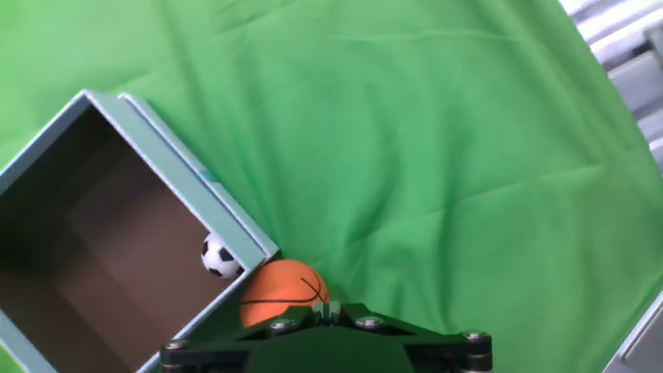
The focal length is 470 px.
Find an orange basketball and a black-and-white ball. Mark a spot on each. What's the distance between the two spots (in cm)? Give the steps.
Orange basketball: pixel (286, 285), depth ~ 29.5 cm
Black-and-white ball: pixel (220, 262), depth ~ 31.0 cm
Gap in the image plane ~ 4.7 cm
Depth gap = 31.0 - 29.5 = 1.5 cm
Total distance = sqrt(gap in the image plane**2 + depth gap**2) = sqrt(4.7**2 + 1.5**2) = 4.9 cm
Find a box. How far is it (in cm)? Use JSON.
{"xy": [114, 201], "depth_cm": 35.1}
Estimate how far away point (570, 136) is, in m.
0.321
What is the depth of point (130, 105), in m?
0.314
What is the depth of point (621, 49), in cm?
31.8
